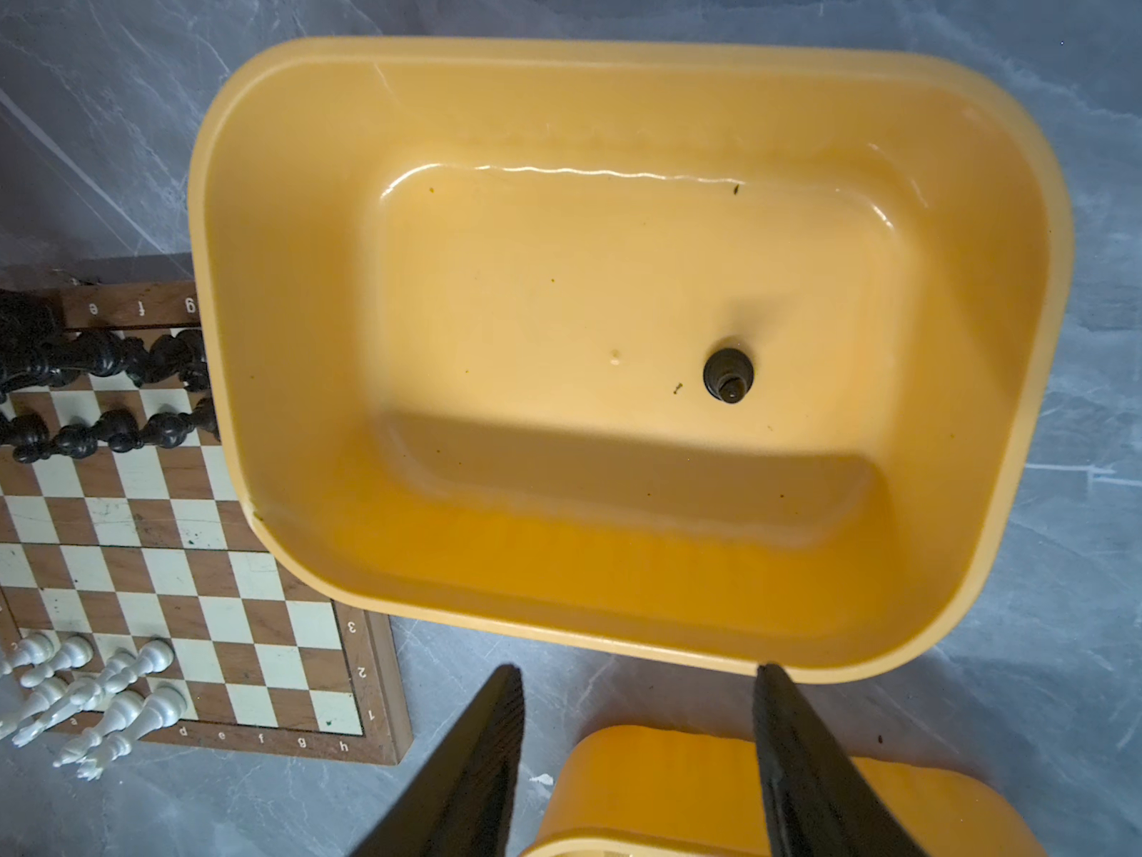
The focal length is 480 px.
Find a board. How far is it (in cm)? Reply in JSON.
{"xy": [118, 551], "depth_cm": 24.8}
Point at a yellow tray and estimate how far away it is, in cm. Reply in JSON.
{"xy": [493, 230], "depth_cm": 19.4}
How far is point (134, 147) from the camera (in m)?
0.212
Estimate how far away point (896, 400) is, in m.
0.184
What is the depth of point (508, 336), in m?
0.204
